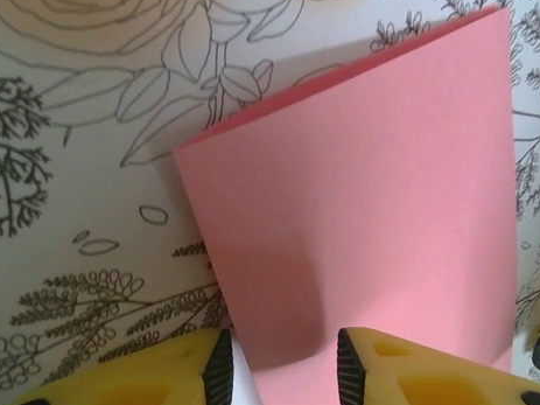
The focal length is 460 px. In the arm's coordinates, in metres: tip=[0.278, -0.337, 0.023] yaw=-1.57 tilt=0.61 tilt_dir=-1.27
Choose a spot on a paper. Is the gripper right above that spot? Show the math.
Paper: pixel (366, 191)
Spot straight below the gripper: (273, 335)
Error right in the picture ≈ 0.025 m
Error up in the picture ≈ 0.028 m
Picture right, in the arm's axes = (cos(yaw), sin(yaw)) = (cos(-1.57), sin(-1.57)) = (0.001, -1.000)
Picture up, in the arm's axes = (-sin(yaw), cos(yaw)) = (1.000, 0.001)
Move = error right · picture right + error up · picture up = 0.025 · (0.001, -1.000) + 0.028 · (1.000, 0.001) = (0.028, -0.025) m
Target = tip + move = (0.278, -0.337) + (0.028, -0.025) = (0.306, -0.362) m
Length of the move = √(0.028² + (-0.025)²) = 0.038 m
Lined up (within 0.02 m)? 0.038 ≥ 0.02, so no
